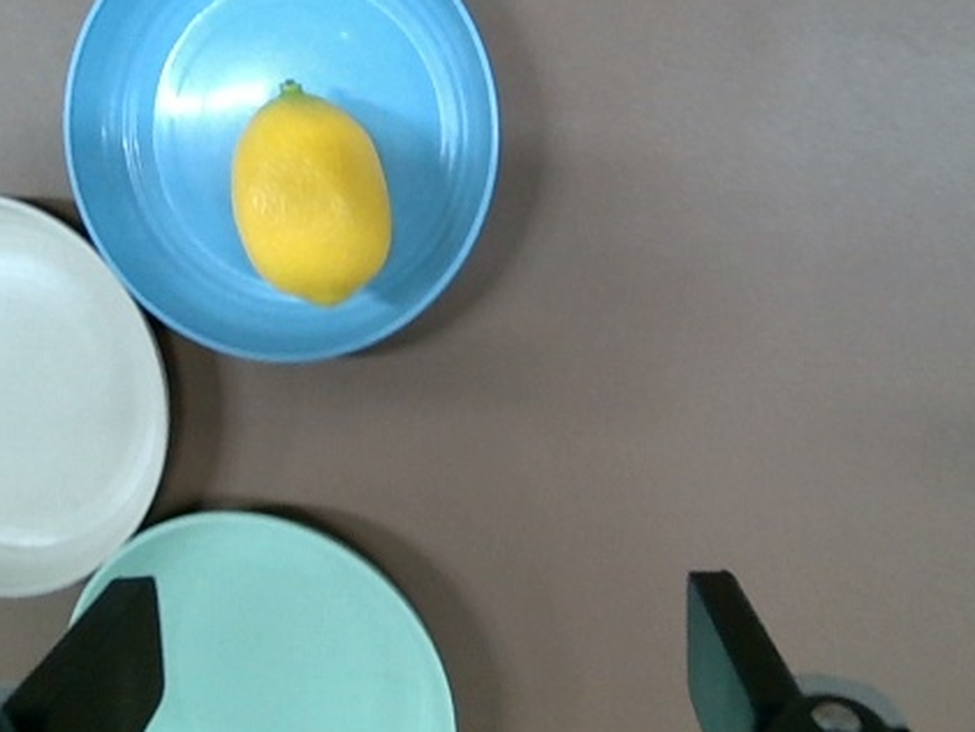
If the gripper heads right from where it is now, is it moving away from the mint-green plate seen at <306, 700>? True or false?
True.
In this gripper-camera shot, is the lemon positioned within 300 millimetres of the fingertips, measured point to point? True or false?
True.
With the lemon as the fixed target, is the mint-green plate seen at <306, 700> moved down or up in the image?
Up.
